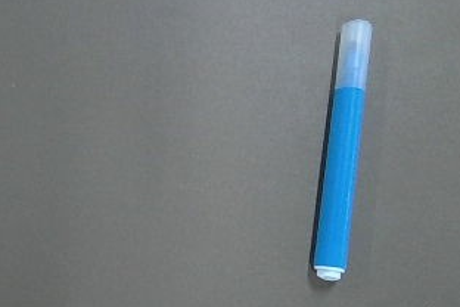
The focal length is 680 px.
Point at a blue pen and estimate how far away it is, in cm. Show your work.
Pixel: (332, 254)
Opposite edges: (328, 281), (359, 20)
Size in pixels = √((359 - 328)² + (281 - 20)²) = 263 px
Physical size ≈ 13.5 cm
Distance from the camera = focal length · physical size / size in pixels = 680 · 13.5 / 263 = 34.9 cm
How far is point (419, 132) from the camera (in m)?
0.355
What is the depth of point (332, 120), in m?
0.349
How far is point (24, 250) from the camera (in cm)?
35.2
